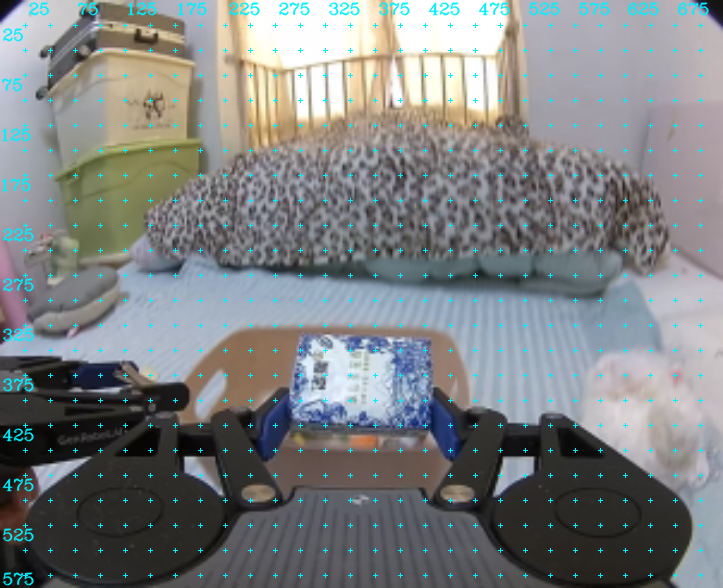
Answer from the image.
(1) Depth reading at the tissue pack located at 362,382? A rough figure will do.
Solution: About 127mm
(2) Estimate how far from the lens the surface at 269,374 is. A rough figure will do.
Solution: About 452mm
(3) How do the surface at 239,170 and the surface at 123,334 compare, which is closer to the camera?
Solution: The surface at 123,334
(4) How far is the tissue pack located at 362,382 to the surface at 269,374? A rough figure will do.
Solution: About 353mm
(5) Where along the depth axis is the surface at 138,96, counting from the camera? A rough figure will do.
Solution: About 904mm
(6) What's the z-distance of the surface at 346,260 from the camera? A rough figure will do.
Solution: About 822mm
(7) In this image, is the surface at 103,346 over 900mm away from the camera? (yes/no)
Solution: No
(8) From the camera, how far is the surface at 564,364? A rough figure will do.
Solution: About 485mm
